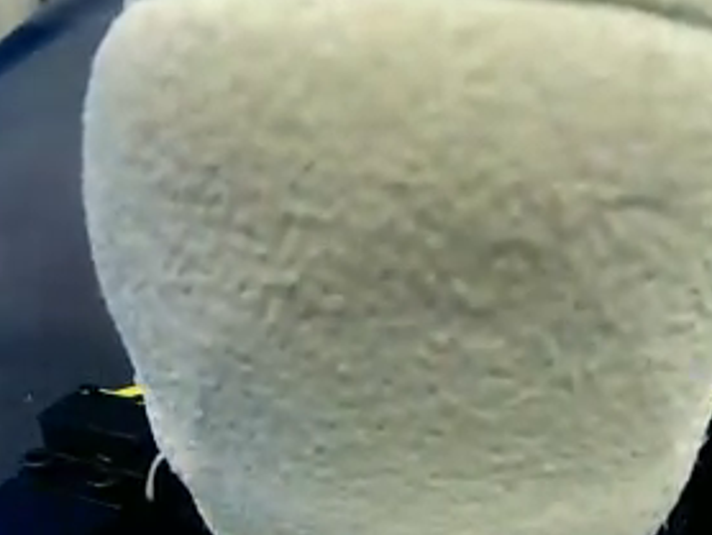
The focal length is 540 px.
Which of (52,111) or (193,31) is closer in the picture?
(193,31)

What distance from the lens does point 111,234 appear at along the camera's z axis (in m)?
0.051

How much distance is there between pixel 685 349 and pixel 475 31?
36 millimetres

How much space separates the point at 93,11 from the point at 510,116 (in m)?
0.462

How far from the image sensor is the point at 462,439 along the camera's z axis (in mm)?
50

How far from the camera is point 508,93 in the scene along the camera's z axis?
0.038 metres

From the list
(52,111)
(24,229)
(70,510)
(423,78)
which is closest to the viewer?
(423,78)

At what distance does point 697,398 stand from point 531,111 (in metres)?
0.037

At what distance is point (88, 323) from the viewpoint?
166 mm

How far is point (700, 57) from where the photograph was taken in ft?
0.117

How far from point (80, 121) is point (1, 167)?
0.170 feet

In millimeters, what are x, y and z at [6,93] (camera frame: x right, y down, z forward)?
(-245, -103, 300)

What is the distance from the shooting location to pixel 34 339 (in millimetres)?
164

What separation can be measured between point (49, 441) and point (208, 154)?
0.062m

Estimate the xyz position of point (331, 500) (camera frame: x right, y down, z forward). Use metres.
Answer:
(-0.003, 0.026, 0.057)

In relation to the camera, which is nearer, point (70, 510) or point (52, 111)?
point (70, 510)

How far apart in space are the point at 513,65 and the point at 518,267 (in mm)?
16

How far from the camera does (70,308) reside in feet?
0.562

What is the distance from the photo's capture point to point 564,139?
0.125 ft

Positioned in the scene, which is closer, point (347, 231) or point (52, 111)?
point (347, 231)

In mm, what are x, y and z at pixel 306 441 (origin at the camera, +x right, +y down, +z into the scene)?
(-5, 18, 54)

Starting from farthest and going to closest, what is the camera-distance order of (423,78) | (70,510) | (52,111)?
(52,111) → (70,510) → (423,78)

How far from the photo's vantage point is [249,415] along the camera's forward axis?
0.177 feet
